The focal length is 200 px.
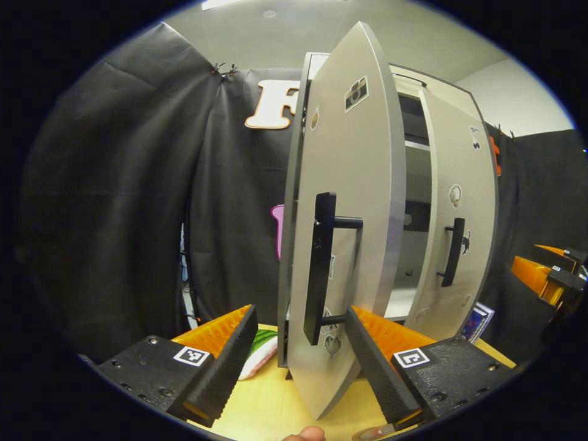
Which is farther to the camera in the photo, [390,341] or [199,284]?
[199,284]

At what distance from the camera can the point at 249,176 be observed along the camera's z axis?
733 millimetres

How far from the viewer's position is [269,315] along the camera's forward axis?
2.425 feet

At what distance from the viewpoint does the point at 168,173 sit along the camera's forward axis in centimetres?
60.1

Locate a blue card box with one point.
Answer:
(477, 321)

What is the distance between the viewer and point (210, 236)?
741 millimetres

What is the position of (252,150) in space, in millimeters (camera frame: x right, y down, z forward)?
(-171, -319, 730)

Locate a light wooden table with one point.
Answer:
[269,405]

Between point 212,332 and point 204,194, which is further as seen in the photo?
point 204,194

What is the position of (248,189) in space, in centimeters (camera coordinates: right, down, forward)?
(-17.5, -13.5, 73.5)

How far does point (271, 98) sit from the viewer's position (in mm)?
714

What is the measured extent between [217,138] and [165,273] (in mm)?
670

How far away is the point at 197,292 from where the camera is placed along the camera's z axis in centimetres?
76.3

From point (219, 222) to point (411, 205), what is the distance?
0.741 meters

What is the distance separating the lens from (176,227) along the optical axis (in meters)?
0.674

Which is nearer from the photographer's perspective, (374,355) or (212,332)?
(374,355)

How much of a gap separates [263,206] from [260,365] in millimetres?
625

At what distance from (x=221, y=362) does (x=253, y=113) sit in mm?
912

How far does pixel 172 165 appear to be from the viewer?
611 mm
